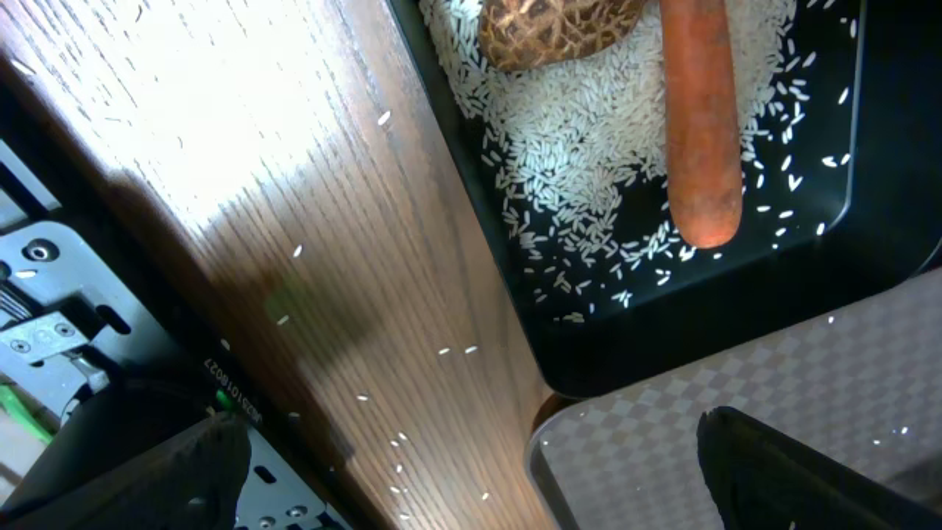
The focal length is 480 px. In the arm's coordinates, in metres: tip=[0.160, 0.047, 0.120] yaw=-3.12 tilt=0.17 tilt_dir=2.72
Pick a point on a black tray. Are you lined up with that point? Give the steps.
Black tray: pixel (738, 296)
Spot straight below the gripper: (426, 190)
Error right in the image ≈ 0.156 m
Error up in the image ≈ -0.057 m
Image right, in the arm's axes = (cos(yaw), sin(yaw)) = (cos(-3.12), sin(-3.12)) = (-1.000, -0.022)
Image up, in the arm's axes = (-sin(yaw), cos(yaw)) = (0.022, -1.000)
Move = error right × image right + error up × image up = 0.156 × (-1.000, -0.022) + (-0.057) × (0.022, -1.000) = (-0.157, 0.054) m
New position = tip + move = (0.160, 0.047) + (-0.157, 0.054) = (0.003, 0.101) m
Distance to move = √((-0.157)² + 0.054²) = 0.166 m
Lined up (within 0.02 m)? 0.166 ≥ 0.02, so no
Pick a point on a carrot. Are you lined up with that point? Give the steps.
Carrot: pixel (704, 178)
Spot straight below the gripper: (426, 190)
Error right in the image ≈ 0.108 m
Error up in the image ≈ 0.013 m
Image right, in the arm's axes = (cos(yaw), sin(yaw)) = (cos(-3.12), sin(-3.12)) = (-1.000, -0.022)
Image up, in the arm's axes = (-sin(yaw), cos(yaw)) = (0.022, -1.000)
Move = error right × image right + error up × image up = 0.108 × (-1.000, -0.022) + 0.013 × (0.022, -1.000) = (-0.108, -0.015) m
New position = tip + move = (0.160, 0.047) + (-0.108, -0.015) = (0.052, 0.032) m
Distance to move = √((-0.108)² + (-0.015)²) = 0.109 m
Lined up (within 0.02 m)? 0.109 ≥ 0.02, so no
